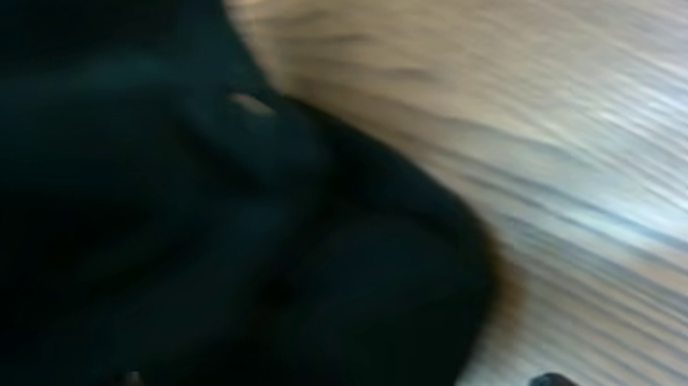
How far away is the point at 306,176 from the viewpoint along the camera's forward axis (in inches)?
12.63

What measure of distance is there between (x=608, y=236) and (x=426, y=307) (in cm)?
9.4

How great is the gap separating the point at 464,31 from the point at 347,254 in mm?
134

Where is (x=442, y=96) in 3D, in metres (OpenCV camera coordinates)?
(0.053, -0.052, 0.314)

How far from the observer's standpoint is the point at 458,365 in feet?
0.98

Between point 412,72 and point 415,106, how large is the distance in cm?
1.9

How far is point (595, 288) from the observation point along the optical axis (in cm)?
27.4

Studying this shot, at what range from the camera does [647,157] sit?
266 mm

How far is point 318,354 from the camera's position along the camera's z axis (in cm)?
30.5

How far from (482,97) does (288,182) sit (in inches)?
4.41

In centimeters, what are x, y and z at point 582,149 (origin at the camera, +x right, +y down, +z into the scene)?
(11.4, -2.1, 28.0)

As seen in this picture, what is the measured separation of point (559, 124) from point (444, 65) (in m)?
0.07

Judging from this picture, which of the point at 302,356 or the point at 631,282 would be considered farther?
the point at 302,356

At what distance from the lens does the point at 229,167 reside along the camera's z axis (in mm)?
304

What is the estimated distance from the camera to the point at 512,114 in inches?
11.66

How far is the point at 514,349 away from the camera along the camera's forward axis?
290mm

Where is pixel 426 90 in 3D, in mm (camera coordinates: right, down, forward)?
(45, -56, 319)

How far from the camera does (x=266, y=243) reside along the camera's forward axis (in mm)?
315

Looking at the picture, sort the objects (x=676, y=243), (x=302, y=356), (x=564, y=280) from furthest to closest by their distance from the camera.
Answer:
(x=302, y=356) → (x=564, y=280) → (x=676, y=243)

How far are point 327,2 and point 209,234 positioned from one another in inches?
6.17

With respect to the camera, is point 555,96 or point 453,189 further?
point 453,189

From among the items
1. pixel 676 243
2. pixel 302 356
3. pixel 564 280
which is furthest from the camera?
pixel 302 356
